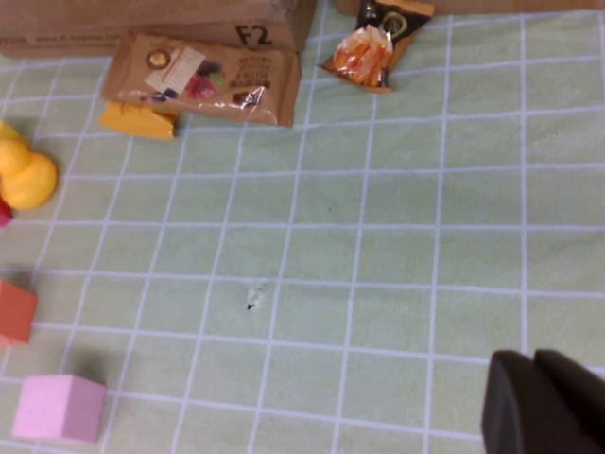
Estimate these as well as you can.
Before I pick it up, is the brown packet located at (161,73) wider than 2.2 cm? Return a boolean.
true
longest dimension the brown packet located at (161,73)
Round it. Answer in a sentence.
Judging from the image, the brown packet located at (161,73) is about 14 cm long.
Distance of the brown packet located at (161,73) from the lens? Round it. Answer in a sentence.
Judging by eye, the brown packet located at (161,73) is 42 cm from the camera.
